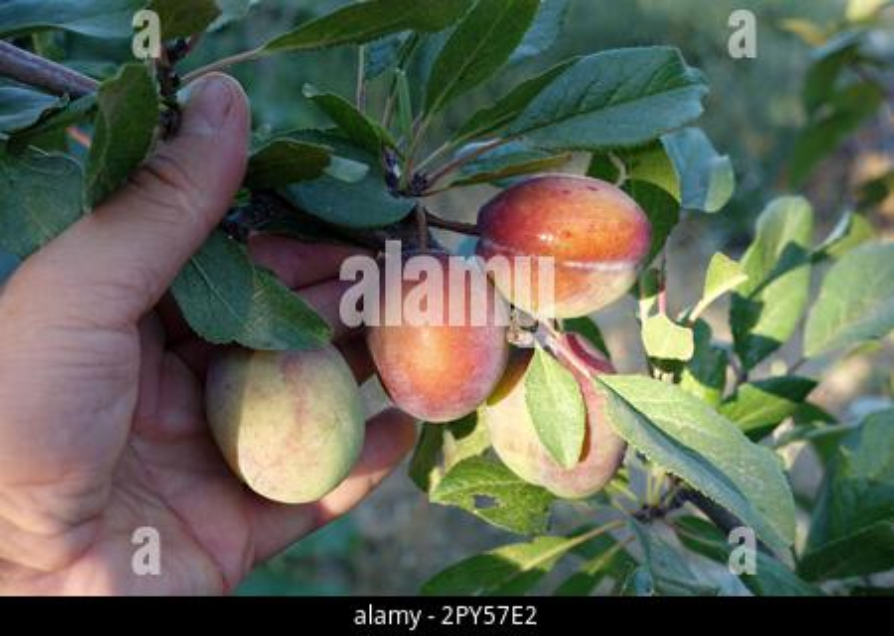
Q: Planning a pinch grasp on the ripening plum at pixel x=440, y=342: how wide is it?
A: 3.7 centimetres
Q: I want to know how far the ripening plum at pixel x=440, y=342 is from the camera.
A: 42.1 centimetres
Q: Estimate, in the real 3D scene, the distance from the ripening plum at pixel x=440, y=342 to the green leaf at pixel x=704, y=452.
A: 7.3 centimetres
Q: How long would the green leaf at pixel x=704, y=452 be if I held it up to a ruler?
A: 6.1 centimetres
